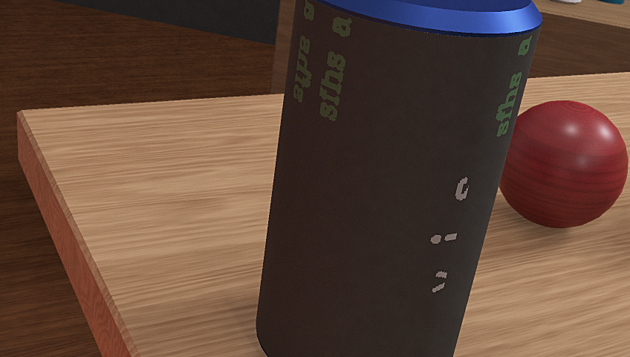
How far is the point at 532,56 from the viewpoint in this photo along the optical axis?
0.209 meters

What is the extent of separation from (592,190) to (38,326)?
4.715ft

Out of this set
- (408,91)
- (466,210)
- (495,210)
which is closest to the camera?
(408,91)

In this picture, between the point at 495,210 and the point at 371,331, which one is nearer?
the point at 371,331

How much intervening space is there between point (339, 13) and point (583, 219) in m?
0.192

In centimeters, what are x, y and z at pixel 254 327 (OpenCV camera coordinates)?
(-2.0, 5.0, 26.8)

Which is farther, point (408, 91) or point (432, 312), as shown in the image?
point (432, 312)

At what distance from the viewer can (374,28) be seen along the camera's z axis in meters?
0.189

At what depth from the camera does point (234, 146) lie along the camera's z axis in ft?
1.291

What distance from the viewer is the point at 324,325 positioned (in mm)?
228

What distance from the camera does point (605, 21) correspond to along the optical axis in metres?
1.266

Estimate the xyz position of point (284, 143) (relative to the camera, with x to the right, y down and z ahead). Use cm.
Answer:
(-0.9, -1.0, 22.4)

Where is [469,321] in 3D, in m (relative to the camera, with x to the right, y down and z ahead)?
(0.056, 0.052, 0.288)

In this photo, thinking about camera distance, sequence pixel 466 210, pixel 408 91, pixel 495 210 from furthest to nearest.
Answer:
1. pixel 495 210
2. pixel 466 210
3. pixel 408 91

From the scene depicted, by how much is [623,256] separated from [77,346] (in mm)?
1358

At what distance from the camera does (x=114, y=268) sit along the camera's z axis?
287 mm

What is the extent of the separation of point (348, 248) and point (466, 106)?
50 mm

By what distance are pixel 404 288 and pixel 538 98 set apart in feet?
1.105

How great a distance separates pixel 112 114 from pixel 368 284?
9.11 inches

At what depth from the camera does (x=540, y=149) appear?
332mm

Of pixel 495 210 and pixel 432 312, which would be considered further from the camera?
pixel 495 210

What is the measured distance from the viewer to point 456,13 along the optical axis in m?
0.188

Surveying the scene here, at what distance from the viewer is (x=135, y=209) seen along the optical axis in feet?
1.071
